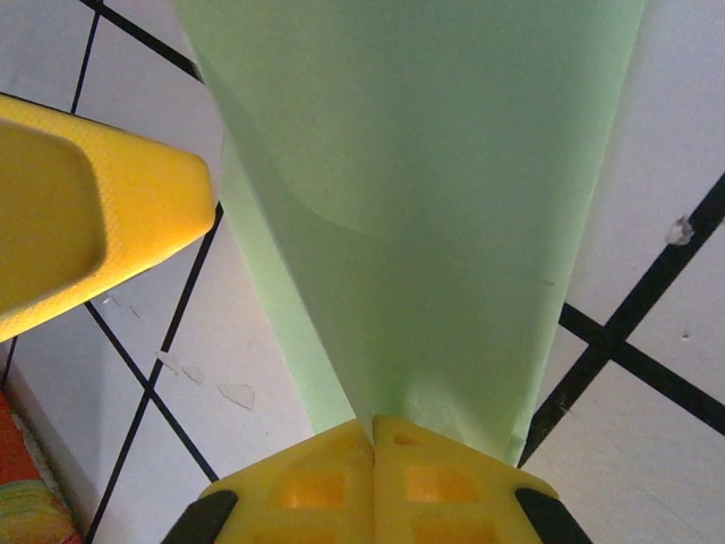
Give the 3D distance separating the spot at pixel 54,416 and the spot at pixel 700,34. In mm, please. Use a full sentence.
The actual distance between the spot at pixel 54,416 and the spot at pixel 700,34 is close to 246 mm.

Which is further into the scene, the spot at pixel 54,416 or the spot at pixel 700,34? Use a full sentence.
Seen from the camera, of the spot at pixel 54,416 and the spot at pixel 700,34 the further one is the spot at pixel 54,416.

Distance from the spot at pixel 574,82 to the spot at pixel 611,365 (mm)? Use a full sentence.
Measured in 3D, the distance from the spot at pixel 611,365 to the spot at pixel 574,82 is 50 mm.

